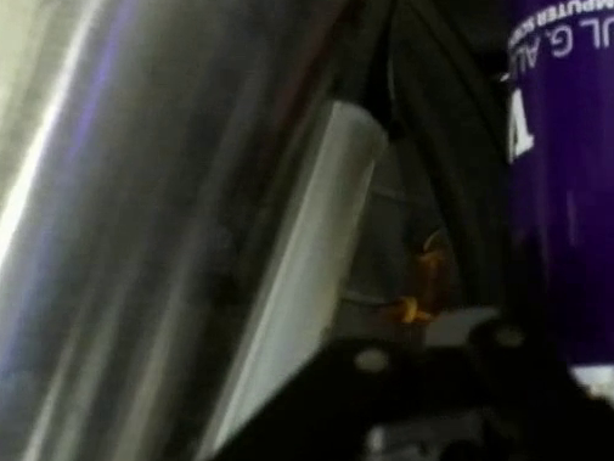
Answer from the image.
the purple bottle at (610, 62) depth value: 6.1 inches
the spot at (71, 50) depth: 8.0 inches
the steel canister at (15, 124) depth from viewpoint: 7.9 inches
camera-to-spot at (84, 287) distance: 7.8 inches
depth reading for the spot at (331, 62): 8.8 inches
